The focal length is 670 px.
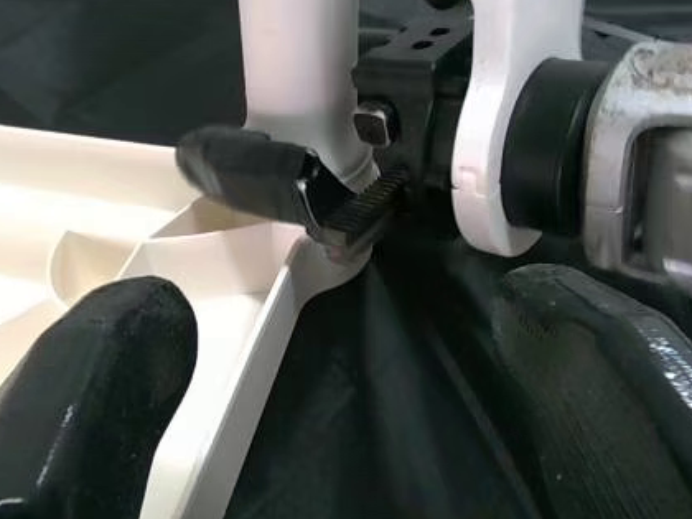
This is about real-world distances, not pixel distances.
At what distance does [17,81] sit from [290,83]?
205 mm

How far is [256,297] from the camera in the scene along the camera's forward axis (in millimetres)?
228

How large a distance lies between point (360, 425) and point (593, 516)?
15.1 centimetres

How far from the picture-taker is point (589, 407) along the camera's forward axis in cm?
7.7

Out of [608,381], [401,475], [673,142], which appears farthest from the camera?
[401,475]

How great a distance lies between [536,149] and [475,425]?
0.10 metres

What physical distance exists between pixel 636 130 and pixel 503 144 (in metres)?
0.03

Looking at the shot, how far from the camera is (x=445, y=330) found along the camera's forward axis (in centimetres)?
24.9

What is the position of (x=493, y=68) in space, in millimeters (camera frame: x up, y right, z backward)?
(46, 35, -168)

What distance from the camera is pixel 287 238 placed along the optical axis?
8.55 inches

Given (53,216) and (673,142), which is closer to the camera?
(673,142)

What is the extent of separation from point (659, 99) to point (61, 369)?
0.436ft

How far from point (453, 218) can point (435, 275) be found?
64mm

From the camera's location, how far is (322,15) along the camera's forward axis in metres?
0.20

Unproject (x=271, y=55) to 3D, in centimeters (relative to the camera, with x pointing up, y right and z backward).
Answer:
(6.2, -2.3, -20.6)

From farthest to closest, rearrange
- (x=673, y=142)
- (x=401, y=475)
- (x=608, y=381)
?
1. (x=401, y=475)
2. (x=673, y=142)
3. (x=608, y=381)

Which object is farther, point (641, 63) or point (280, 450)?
point (280, 450)

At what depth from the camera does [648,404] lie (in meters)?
0.07

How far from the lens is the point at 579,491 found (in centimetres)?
7.9

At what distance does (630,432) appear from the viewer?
70 mm

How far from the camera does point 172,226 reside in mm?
225

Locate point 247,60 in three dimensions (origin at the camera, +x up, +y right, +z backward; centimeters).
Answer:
(6.3, -3.1, -21.4)
